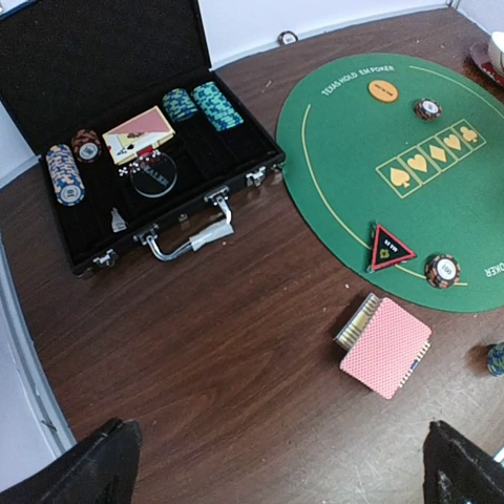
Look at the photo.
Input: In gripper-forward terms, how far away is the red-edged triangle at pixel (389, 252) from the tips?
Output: about 31 cm
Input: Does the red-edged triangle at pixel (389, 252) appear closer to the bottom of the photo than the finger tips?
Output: no
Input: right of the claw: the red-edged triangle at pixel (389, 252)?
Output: yes
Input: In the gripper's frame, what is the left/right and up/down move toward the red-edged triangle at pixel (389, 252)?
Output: right 13 cm and down 7 cm
